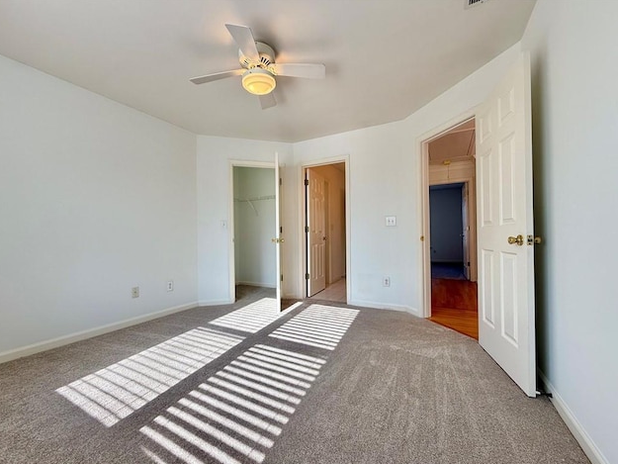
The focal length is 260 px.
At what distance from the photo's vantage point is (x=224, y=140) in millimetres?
3640

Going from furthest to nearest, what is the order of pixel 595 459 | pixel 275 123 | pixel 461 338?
pixel 275 123 → pixel 461 338 → pixel 595 459

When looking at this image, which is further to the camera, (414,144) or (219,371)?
(414,144)

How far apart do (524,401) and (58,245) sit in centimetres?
357

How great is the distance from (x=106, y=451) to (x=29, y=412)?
26.9 inches

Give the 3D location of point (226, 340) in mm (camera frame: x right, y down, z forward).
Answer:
(-743, 984, 2320)

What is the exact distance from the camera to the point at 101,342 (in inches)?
90.8

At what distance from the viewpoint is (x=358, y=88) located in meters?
2.43

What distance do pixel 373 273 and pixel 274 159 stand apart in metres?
2.16

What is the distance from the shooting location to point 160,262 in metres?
3.07

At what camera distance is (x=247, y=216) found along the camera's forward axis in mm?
5039

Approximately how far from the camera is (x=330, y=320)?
286cm

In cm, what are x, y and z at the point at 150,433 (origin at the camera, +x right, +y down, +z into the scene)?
(-76, 96, 122)

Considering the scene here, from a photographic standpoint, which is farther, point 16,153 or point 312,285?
point 312,285

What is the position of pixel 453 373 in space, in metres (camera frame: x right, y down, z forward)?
(0.97, 0.95, 1.71)

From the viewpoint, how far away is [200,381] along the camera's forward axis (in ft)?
5.46

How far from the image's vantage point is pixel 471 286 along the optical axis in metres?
4.56

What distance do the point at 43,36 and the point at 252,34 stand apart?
57.5 inches

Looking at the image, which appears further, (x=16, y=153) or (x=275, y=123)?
(x=275, y=123)

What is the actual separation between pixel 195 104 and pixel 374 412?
3.09 meters

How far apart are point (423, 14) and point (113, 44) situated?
83.0 inches

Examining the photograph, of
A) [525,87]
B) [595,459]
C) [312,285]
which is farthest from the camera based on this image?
[312,285]

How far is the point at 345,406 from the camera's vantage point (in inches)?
54.9
